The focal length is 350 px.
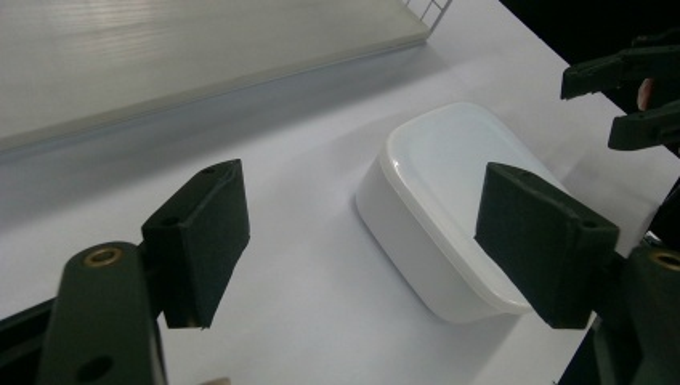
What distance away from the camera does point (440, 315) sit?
0.708ft

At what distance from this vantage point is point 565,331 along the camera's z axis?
0.824 ft

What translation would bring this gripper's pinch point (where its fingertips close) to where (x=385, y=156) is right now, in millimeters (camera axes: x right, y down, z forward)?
(20, -16, 85)

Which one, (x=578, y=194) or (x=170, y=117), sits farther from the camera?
(x=578, y=194)

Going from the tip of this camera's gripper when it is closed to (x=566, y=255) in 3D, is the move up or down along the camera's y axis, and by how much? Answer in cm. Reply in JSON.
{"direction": "down", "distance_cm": 1.8}

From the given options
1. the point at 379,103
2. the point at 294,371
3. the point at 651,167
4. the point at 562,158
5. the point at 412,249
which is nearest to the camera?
the point at 294,371

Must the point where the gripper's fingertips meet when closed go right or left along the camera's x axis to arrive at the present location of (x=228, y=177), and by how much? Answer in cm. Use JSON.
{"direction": "left", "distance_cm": 3.5}

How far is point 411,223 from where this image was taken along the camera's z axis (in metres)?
0.197

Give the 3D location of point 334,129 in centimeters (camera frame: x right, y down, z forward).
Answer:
(-0.5, -5.1, 27.9)

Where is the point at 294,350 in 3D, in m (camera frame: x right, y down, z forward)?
(-0.024, 0.084, 0.185)

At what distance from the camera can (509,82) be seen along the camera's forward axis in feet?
1.342

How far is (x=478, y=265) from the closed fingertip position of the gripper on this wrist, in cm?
10.1

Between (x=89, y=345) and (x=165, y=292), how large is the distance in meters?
0.026

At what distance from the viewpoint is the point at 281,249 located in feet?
0.695

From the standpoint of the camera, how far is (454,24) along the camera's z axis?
438 mm

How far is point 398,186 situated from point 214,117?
142 millimetres

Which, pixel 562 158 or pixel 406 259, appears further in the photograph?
pixel 562 158

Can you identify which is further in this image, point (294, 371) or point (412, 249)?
point (412, 249)

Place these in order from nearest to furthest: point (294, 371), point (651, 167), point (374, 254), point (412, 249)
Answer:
point (294, 371) < point (412, 249) < point (374, 254) < point (651, 167)

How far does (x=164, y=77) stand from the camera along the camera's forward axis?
0.770ft

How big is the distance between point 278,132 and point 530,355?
0.764ft

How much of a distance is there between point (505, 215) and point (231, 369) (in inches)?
5.85

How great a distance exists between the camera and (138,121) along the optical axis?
0.736ft

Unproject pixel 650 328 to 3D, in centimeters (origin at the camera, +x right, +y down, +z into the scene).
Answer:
(5.0, 2.2, 5.6)

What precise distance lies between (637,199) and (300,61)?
0.383 meters

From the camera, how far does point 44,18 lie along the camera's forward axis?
0.227 meters
